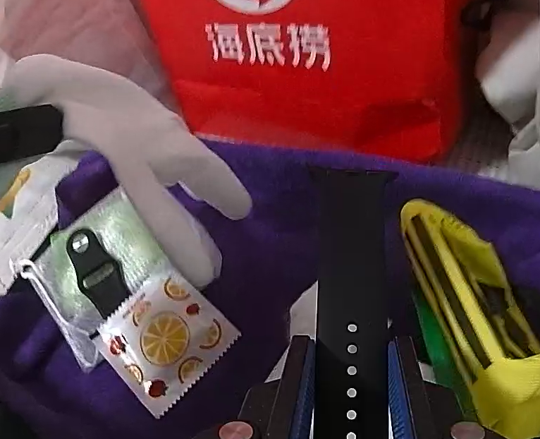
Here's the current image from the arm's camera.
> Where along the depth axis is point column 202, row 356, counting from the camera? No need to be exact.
0.21m.
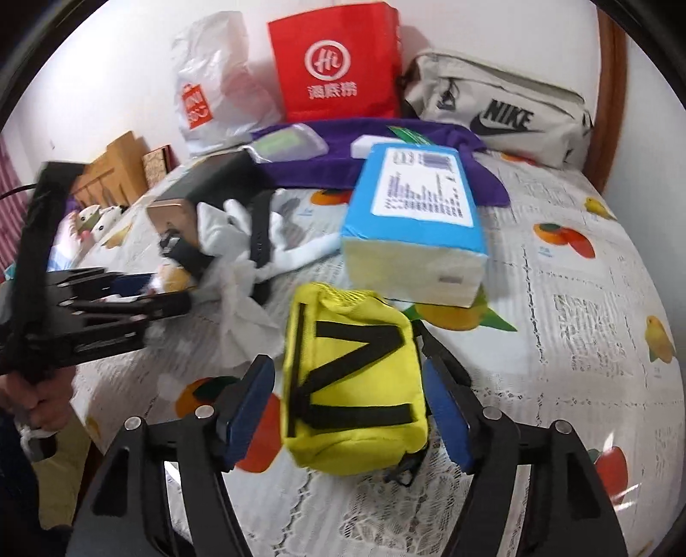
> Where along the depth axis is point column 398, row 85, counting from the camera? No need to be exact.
0.38m.
